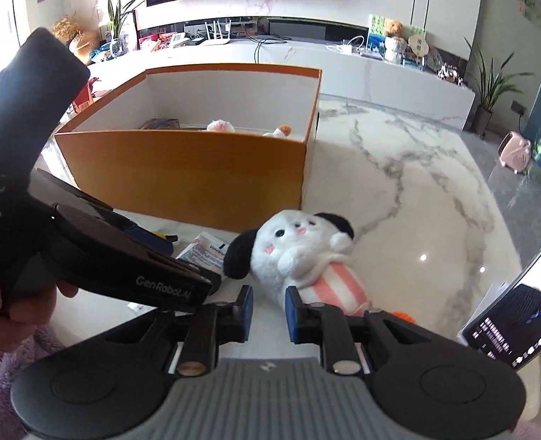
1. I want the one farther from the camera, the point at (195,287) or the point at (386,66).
Between the point at (195,287) and the point at (386,66), the one lying at greater depth is the point at (386,66).
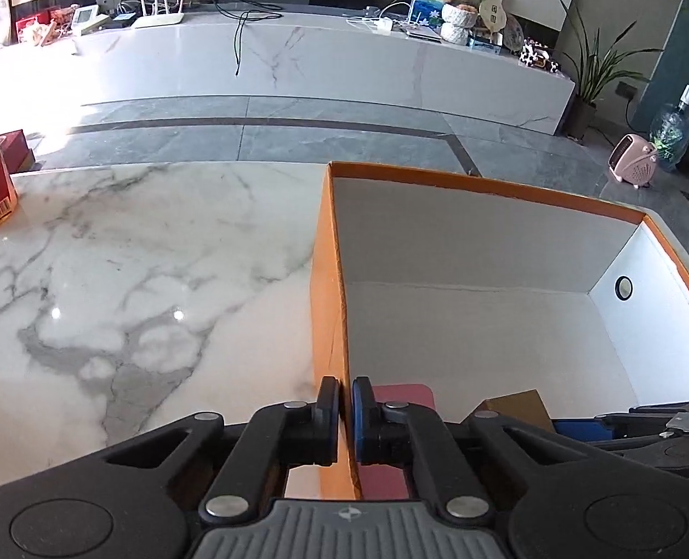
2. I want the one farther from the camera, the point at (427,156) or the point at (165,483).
Between the point at (427,156) and the point at (165,483), the one lying at greater depth is the point at (427,156).
